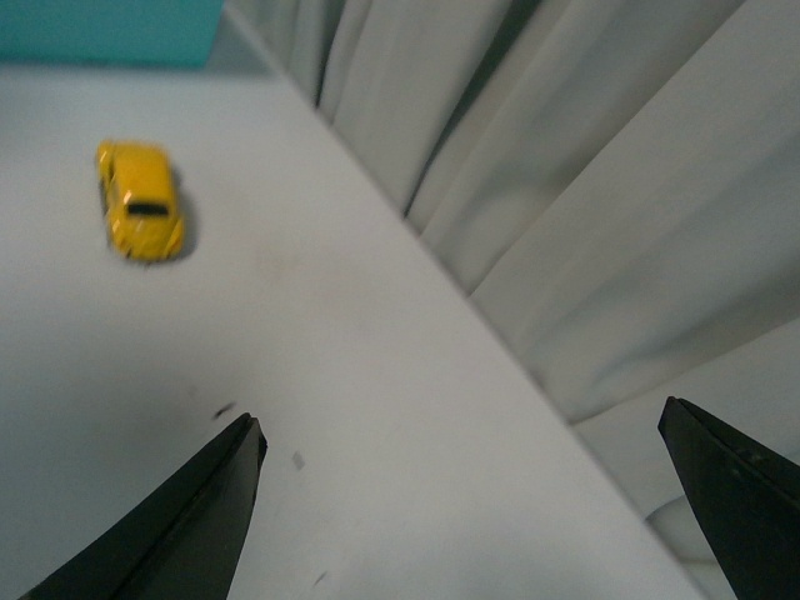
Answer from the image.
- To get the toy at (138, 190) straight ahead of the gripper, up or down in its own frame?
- You'd move down.
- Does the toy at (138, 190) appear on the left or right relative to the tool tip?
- Should be left.
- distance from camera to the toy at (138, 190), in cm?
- I'd estimate 32.8 cm.
